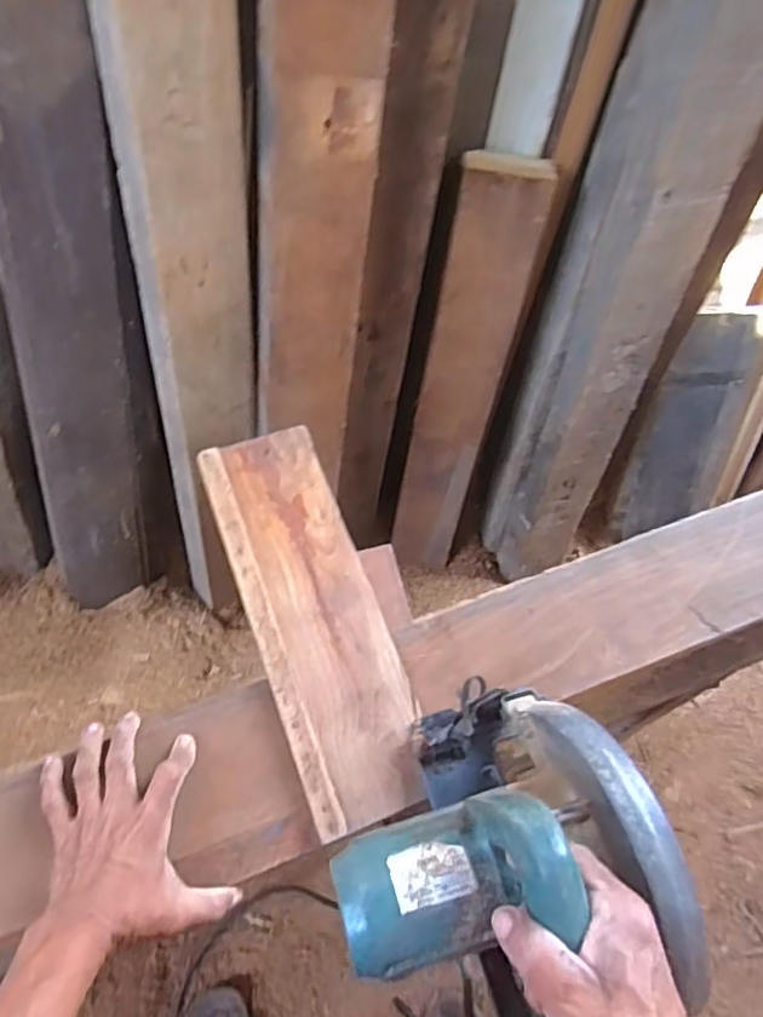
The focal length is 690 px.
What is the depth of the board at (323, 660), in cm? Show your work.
Edge pixels: (256, 438), (381, 821)
True size ≈ 38.6 cm
Size in pixels = √((381 − 256)² + (821 − 438)²) = 403 px
Distance = focal length × true size ÷ size in pixels = 690 × 38.6 ÷ 403 = 66.1 cm
